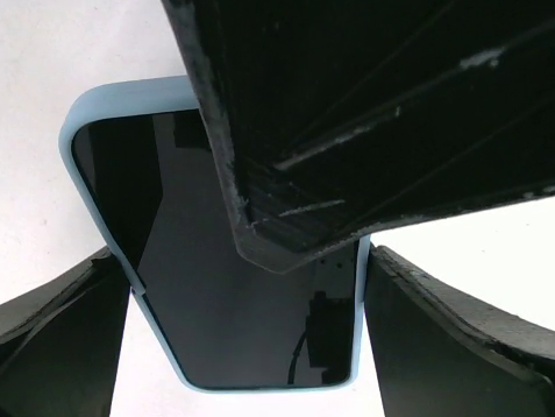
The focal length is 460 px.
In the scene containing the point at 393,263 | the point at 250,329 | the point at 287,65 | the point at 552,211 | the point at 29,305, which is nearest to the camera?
the point at 287,65

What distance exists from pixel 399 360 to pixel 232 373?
85mm

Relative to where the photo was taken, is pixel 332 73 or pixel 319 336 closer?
pixel 332 73

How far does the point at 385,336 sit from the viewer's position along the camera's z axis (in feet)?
0.41

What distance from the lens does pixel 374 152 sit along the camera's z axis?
7.4 centimetres

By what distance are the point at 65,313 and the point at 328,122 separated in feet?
0.21

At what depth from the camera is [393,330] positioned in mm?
118

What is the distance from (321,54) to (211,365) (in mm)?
141

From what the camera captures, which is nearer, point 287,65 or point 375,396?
point 287,65

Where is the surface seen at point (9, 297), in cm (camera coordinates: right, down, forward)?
(-17.6, 5.9, 29.0)

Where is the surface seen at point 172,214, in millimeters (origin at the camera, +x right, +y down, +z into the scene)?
(-28, 2, 119)

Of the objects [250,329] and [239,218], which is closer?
[239,218]

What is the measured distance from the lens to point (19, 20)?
9.47 inches

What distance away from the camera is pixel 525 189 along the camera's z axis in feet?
0.21

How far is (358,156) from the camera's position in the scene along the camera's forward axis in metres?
0.08

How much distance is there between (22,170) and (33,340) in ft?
0.73

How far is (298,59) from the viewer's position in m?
0.07

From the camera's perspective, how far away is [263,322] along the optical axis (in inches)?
6.01

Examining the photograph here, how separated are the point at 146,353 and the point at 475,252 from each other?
0.701 ft

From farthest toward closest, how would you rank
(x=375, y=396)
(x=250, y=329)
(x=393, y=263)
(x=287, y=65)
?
(x=375, y=396), (x=250, y=329), (x=393, y=263), (x=287, y=65)

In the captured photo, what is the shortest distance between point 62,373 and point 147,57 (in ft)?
0.64

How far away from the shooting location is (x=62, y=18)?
239 millimetres

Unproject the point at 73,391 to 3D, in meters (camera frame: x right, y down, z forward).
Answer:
(-0.043, 0.039, 0.094)
